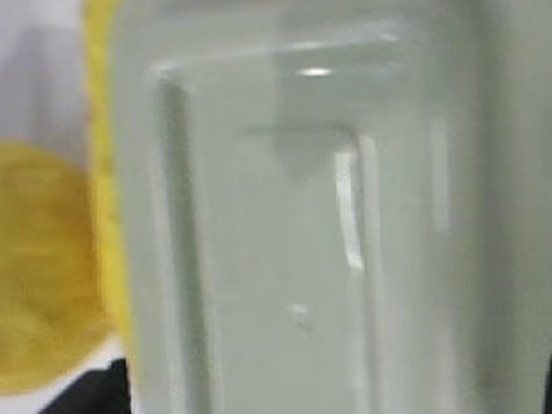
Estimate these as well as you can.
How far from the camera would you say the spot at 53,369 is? Depth: 0.264 m.
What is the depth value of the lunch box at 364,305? It's 0.162 m away.
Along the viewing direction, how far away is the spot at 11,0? It's about 0.314 m away.
